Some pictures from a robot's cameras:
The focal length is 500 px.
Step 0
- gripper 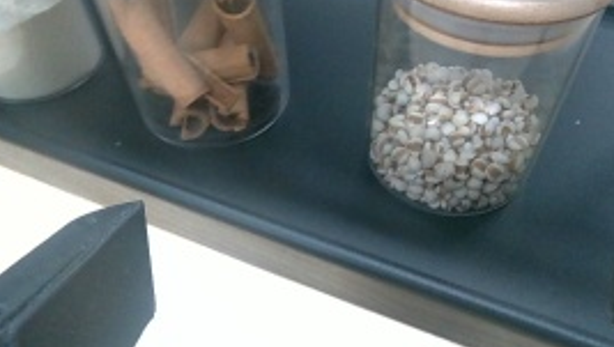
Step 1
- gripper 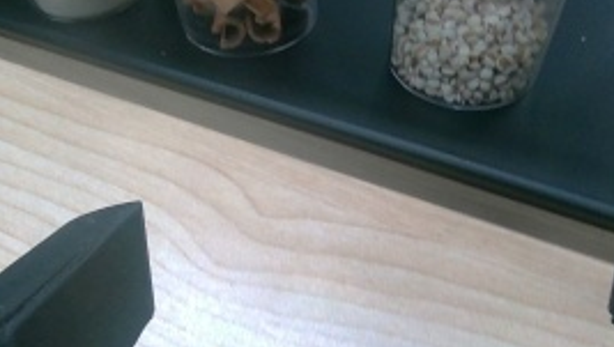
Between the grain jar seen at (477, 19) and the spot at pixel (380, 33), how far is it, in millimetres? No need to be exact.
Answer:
69 mm.
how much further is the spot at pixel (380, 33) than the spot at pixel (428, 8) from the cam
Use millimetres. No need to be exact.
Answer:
57 mm.
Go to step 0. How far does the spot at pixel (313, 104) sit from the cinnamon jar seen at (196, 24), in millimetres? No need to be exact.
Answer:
68 mm.
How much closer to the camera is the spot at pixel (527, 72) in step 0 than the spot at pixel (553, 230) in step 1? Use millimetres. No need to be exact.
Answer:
38 mm.
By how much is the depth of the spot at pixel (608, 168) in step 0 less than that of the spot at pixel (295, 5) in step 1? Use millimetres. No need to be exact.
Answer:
34 mm.
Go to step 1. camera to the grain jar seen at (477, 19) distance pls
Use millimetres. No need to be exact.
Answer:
171 mm.
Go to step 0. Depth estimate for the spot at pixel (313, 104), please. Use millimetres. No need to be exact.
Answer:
221 mm.
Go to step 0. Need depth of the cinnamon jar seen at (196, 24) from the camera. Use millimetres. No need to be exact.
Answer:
169 mm.
